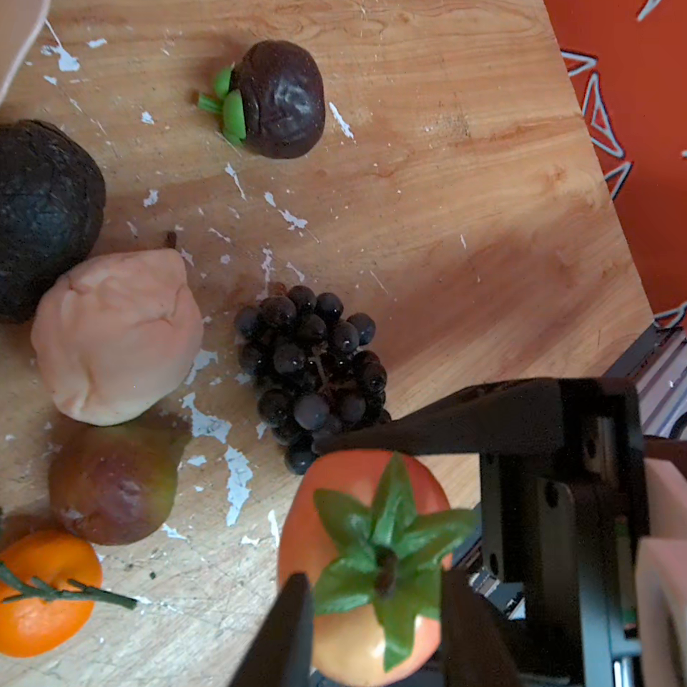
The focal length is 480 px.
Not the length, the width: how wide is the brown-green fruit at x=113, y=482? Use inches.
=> 2.0
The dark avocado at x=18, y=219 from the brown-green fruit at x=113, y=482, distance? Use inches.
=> 4.1
